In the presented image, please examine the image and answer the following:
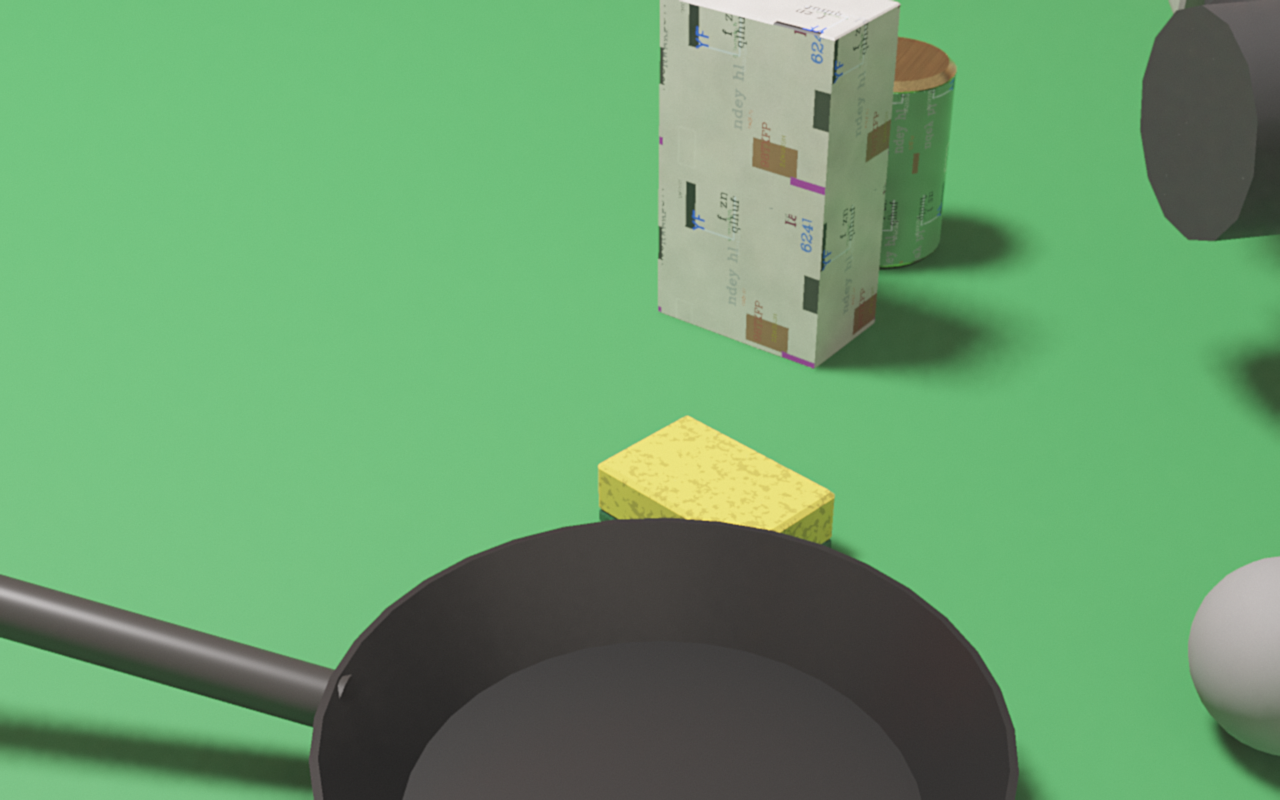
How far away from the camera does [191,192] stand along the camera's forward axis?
3.525 feet

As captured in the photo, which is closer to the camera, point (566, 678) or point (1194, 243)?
point (566, 678)

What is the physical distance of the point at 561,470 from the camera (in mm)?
828

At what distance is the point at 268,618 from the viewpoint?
73.7 centimetres

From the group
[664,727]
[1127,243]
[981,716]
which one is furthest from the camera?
[1127,243]

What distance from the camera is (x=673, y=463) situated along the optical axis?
0.778 m

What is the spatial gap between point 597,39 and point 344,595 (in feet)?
2.102

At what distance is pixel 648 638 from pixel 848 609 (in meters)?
0.082

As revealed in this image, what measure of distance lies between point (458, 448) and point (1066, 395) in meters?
0.297

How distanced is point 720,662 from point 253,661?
18.2cm

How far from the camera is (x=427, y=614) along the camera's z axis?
682mm

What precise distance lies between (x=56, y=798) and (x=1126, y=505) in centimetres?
46.4

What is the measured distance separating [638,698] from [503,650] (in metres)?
0.056

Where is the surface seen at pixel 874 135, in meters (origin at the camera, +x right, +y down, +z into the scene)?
(0.113, -0.128, 0.873)

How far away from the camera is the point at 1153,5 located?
134.7 centimetres

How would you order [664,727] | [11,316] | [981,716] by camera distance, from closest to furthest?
[981,716], [664,727], [11,316]

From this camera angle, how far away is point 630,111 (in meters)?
1.178

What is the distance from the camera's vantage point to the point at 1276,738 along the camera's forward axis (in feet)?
2.103

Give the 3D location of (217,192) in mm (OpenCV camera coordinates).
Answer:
(-251, -123, 1074)

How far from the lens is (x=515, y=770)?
65.8cm

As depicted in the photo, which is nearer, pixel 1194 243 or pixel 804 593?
pixel 804 593

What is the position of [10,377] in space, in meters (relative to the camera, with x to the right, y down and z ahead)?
(-0.312, -0.011, 0.896)

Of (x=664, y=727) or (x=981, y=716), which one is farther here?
(x=664, y=727)
